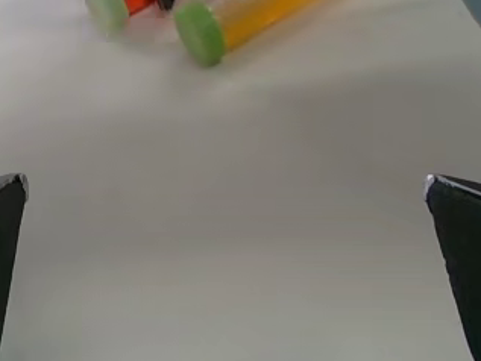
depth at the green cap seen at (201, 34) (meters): 0.32
